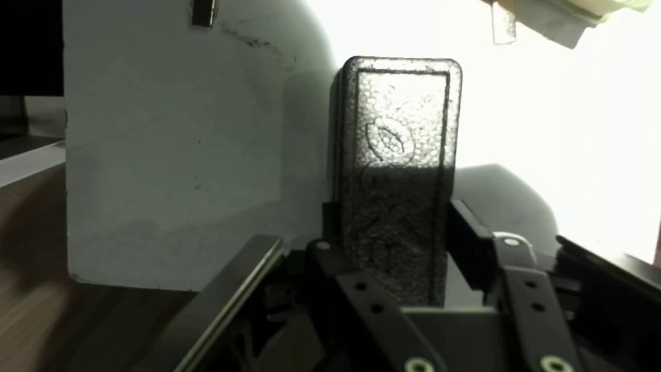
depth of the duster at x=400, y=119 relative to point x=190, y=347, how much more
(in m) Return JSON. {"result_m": 0.080}
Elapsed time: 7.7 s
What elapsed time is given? 7.7 s
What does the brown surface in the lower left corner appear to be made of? It appears to be made of wood or a wood-look material.
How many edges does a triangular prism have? Nine edges
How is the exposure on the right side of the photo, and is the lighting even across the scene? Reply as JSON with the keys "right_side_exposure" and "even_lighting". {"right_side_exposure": "overexposed", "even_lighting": false}
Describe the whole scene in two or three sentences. A dark, rounded rectangular object with a textured top sits between the black fingers of a gripper. It rests on a pale surface that is in shade on the left and brightly lit on the right. A brown surface shows at the lower left, and a few partly visible items sit along the top edge.
